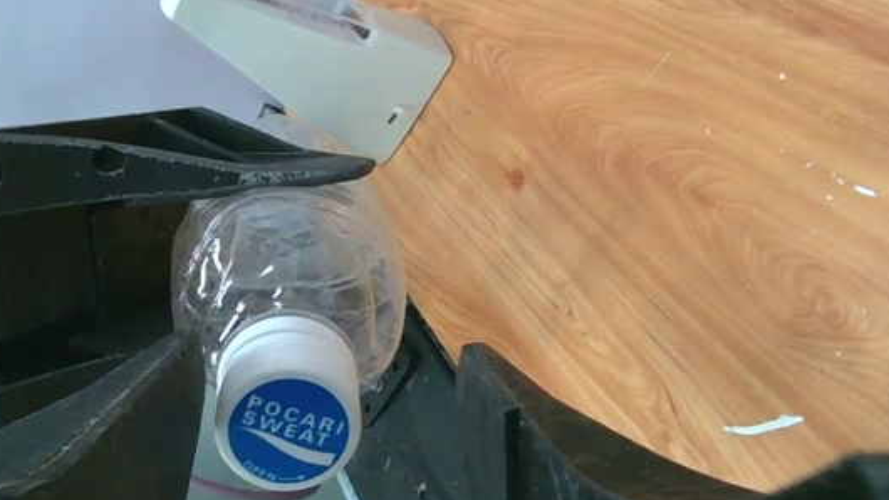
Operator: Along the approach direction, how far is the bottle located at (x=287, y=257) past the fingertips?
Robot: About 3.7 cm.
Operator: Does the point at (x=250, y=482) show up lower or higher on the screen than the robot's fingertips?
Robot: Lower.
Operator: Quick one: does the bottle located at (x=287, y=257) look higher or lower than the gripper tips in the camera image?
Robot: Higher.
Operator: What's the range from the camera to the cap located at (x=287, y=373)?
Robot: About 14.1 cm.
